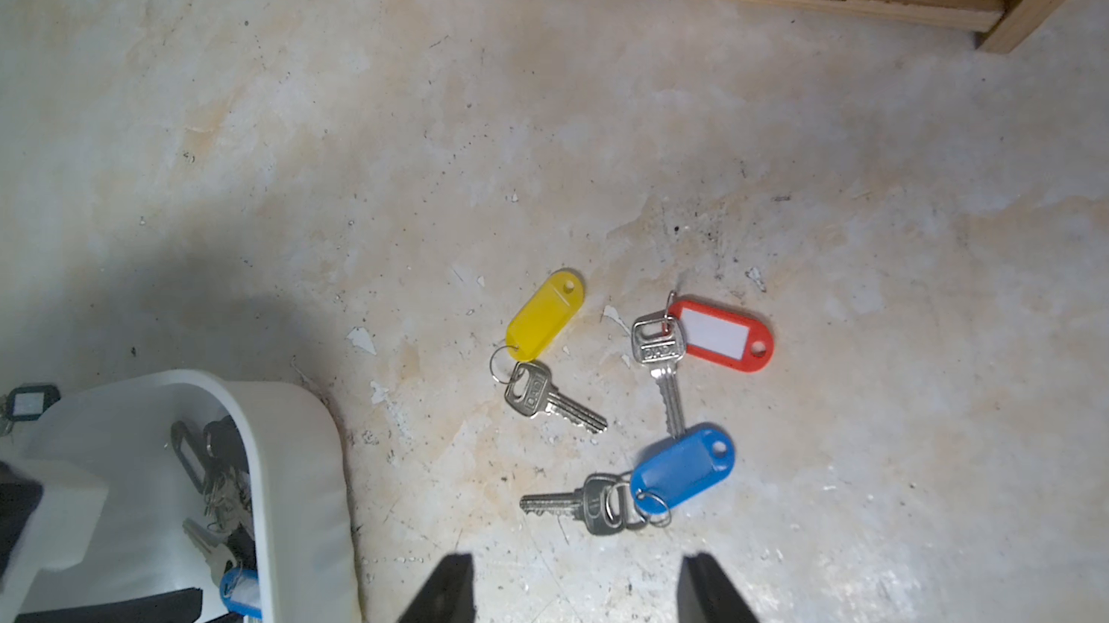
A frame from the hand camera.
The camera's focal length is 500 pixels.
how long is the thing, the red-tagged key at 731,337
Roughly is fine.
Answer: 4 centimetres.
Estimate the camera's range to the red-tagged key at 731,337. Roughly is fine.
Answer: 22 centimetres.
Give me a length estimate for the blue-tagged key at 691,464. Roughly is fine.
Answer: 5 centimetres.
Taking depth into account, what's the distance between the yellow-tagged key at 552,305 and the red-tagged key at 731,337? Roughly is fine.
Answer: 8 centimetres.
